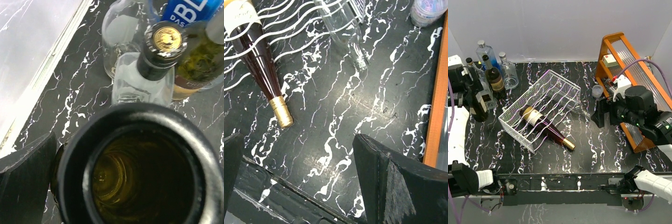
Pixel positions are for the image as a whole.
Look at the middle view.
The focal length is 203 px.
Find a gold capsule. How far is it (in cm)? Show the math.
Position in the image: (281, 112)
Edge pixels: (275, 97), (288, 127)
Size in pixels = √((288 − 275)² + (127 − 97)²) = 33 px
Actual size ≈ 6.4 cm
Depth = focal length × actual size / size in pixels = 203 × 6.4 / 33 = 39.4 cm
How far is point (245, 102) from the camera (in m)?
0.473
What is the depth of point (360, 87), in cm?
42.2
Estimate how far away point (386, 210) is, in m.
0.092
